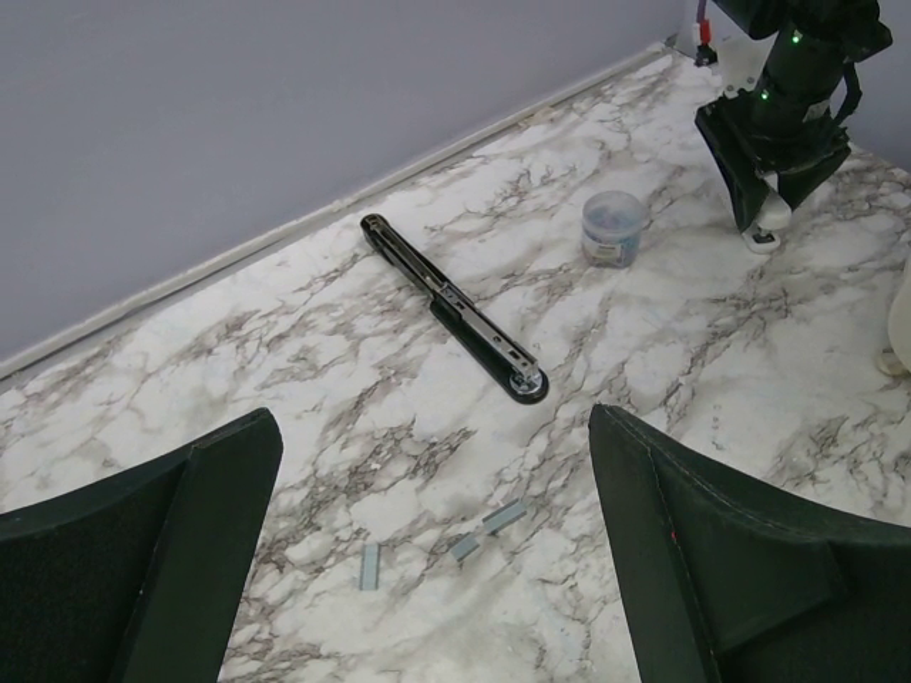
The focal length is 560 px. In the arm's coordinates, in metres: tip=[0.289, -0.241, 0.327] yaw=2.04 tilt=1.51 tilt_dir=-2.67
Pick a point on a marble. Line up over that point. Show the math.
Marble: at (738, 349)
Going straight down, the gripper lands at: (504, 629)
Gap right in the picture ~ 0.225 m
Gap up in the picture ~ 0.222 m
Picture right, in the arm's axes = (cos(yaw), sin(yaw)) = (cos(2.04), sin(2.04)) = (-0.452, 0.892)
Picture up, in the arm's axes = (-sin(yaw), cos(yaw)) = (-0.892, -0.452)
Move = gap right * picture right + gap up * picture up = 0.225 * (-0.452, 0.892) + 0.222 * (-0.892, -0.452) = (-0.300, 0.100) m
Target = tip + move = (0.289, -0.241) + (-0.300, 0.100) = (-0.011, -0.141) m
Length of the move = sqrt((-0.300)**2 + 0.100**2) = 0.316 m
Already lined up (within 0.02 m)? 0.316 >= 0.02, so no
